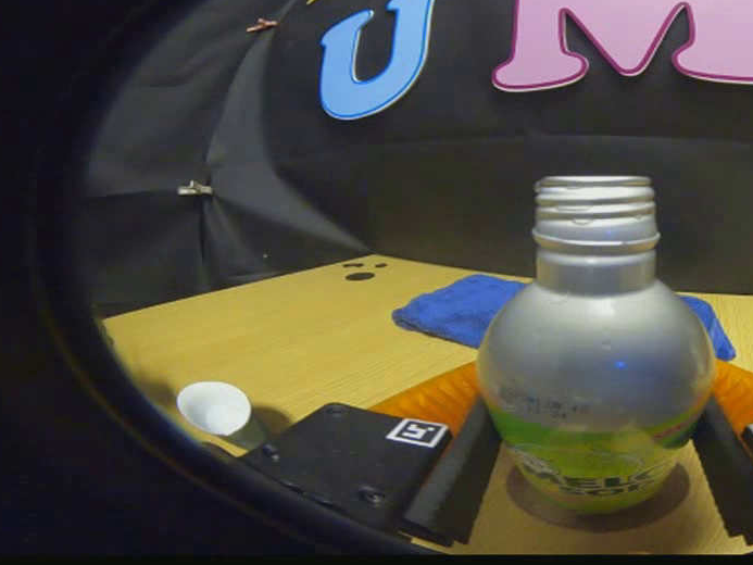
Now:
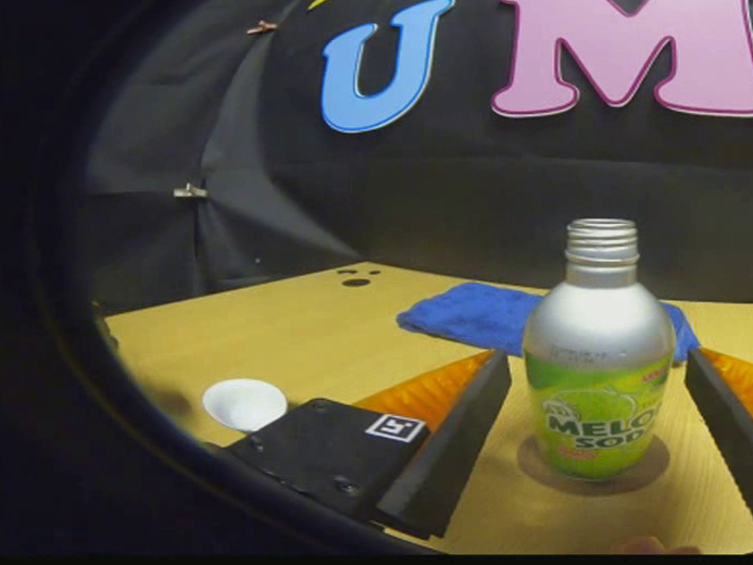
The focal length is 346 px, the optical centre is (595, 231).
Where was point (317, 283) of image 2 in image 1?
[320, 277]
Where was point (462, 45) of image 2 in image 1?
[460, 24]
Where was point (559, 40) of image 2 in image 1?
[562, 11]
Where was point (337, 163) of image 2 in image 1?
[339, 153]
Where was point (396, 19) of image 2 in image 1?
[391, 3]
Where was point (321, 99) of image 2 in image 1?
[319, 88]
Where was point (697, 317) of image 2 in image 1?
[727, 313]
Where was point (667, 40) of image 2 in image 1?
[682, 7]
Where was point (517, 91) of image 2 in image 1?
[520, 64]
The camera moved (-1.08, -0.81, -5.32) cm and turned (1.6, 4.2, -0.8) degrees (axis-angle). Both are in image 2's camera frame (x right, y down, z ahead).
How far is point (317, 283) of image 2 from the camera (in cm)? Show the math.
Same point in image 1: (320, 277)
Lens distortion: too large to triangulate
Estimated depth: about 50.3 cm
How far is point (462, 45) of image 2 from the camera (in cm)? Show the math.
Same point in image 1: (460, 24)
Lens distortion: too large to triangulate
Estimated depth: about 43.2 cm
